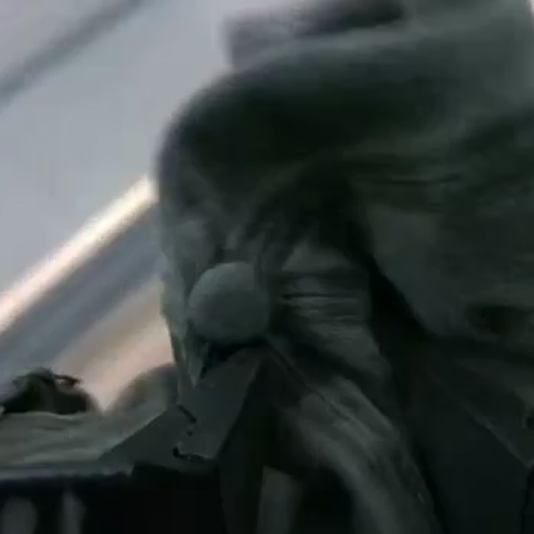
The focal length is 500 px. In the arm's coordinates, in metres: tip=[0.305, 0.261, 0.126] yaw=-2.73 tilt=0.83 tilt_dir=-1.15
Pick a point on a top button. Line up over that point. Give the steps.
Top button: at (225, 300)
Spot straight below the gripper: (343, 366)
Gap right in the picture: about -0.022 m
Gap up in the picture: about 0.006 m
Picture right, in the arm's axes = (cos(yaw), sin(yaw)) = (cos(-2.73), sin(-2.73)) = (-0.916, -0.400)
Picture up, in the arm's axes = (-sin(yaw), cos(yaw)) = (0.400, -0.916)
Move = gap right * picture right + gap up * picture up = -0.022 * (-0.916, -0.400) + 0.006 * (0.400, -0.916) = (0.023, 0.003) m
Target = tip + move = (0.305, 0.261) + (0.023, 0.003) = (0.328, 0.264) m
Length of the move = sqrt(0.023^2 + 0.003^2) = 0.023 m
Already lined up (within 0.02 m)? 0.023 >= 0.02, so no
